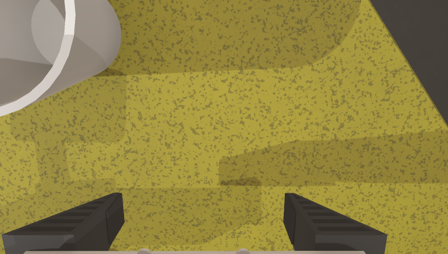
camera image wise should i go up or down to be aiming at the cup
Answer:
up
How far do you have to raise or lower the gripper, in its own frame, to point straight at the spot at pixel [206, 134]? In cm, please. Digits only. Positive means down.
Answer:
-3.0
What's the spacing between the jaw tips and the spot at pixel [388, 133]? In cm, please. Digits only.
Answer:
12.7
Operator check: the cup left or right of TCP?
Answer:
left
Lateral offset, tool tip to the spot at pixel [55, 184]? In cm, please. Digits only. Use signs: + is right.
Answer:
-9.8
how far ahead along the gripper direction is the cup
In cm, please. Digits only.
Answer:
3.2
